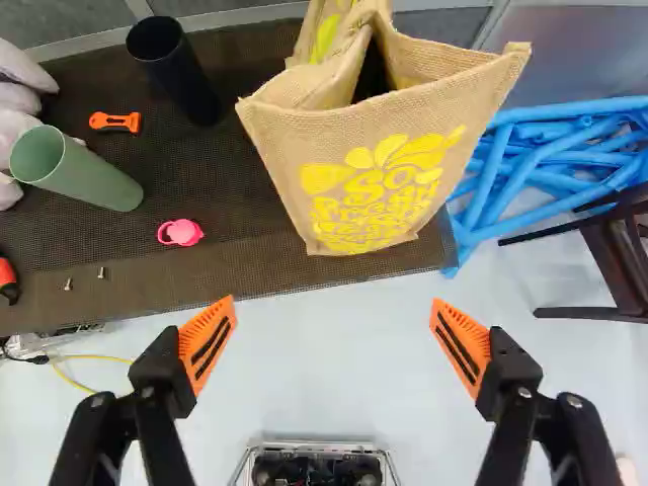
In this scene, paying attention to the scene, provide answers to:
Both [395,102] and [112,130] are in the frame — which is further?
[112,130]

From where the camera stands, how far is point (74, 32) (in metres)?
0.50

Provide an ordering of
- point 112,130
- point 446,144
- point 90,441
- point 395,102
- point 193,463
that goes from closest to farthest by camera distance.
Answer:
point 90,441
point 395,102
point 446,144
point 112,130
point 193,463

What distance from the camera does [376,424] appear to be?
101.4 centimetres

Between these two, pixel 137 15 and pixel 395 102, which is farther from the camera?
pixel 137 15

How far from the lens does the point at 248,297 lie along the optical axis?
45.7cm

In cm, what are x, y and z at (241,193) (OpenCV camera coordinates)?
(-18.6, -11.8, 48.8)

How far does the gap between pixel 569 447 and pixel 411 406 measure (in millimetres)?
1135

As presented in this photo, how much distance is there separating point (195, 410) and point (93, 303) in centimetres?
80.6

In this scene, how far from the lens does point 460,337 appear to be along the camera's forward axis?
139mm

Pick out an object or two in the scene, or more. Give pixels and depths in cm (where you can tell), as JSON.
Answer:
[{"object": "black cup", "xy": [172, 68], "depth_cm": 36.2}, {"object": "table", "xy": [132, 272], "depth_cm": 46.0}, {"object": "dark chair", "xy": [618, 258]}, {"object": "bag", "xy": [371, 178], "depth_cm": 23.3}]

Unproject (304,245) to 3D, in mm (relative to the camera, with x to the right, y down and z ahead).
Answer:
(-57, -13, 477)

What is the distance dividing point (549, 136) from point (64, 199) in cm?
167.0

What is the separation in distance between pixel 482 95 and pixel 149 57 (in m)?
0.50

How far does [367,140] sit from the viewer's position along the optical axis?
0.19 meters

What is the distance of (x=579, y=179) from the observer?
1110mm

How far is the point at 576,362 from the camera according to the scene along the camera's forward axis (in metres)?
1.07

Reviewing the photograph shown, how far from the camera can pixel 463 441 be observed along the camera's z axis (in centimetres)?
101.0
